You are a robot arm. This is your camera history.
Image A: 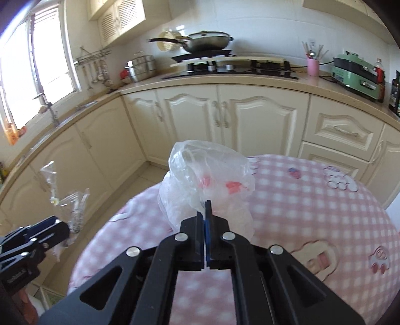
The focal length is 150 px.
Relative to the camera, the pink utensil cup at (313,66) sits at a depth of 576 mm.
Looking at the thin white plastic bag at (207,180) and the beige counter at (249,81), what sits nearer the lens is the thin white plastic bag.
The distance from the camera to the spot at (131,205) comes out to 232 mm.
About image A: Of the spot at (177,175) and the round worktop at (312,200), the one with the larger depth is the round worktop at (312,200).
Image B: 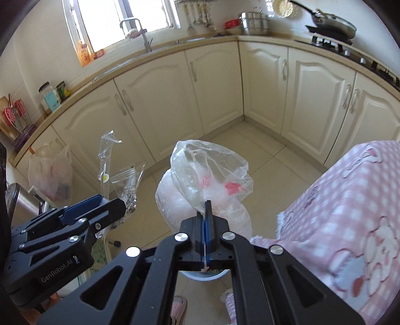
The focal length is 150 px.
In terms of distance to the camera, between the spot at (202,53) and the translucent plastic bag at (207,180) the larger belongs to the spot at (202,53).
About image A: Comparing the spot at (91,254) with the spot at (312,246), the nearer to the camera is the spot at (312,246).
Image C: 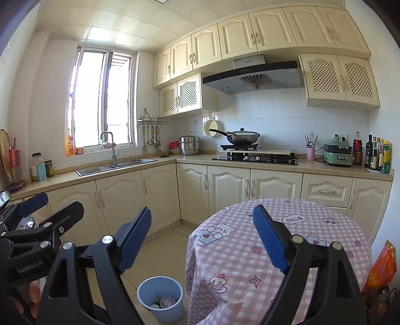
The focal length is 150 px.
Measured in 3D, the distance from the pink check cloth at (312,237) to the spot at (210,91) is 1774 mm.
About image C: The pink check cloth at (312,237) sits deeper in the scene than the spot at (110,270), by 277 mm.
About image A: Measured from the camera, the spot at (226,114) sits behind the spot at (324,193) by 522 mm.
